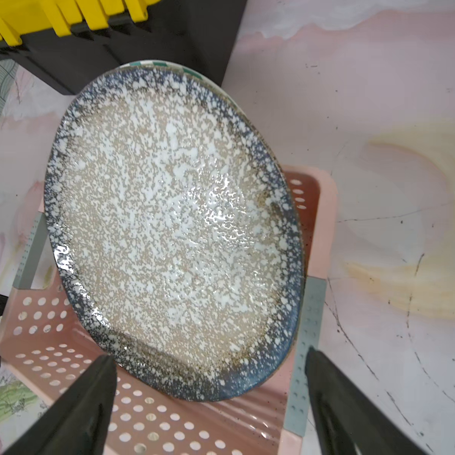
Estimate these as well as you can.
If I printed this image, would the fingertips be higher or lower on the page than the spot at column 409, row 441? Higher
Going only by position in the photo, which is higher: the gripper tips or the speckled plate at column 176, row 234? The speckled plate at column 176, row 234
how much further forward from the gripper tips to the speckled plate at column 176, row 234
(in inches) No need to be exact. About 5 inches
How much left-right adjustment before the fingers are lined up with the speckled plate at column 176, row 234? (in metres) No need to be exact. Left: 0.03 metres
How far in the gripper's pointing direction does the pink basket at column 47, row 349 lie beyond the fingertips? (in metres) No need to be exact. About 0.13 metres
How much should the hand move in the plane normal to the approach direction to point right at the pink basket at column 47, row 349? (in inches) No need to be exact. Left: 7 inches, down: 6 inches
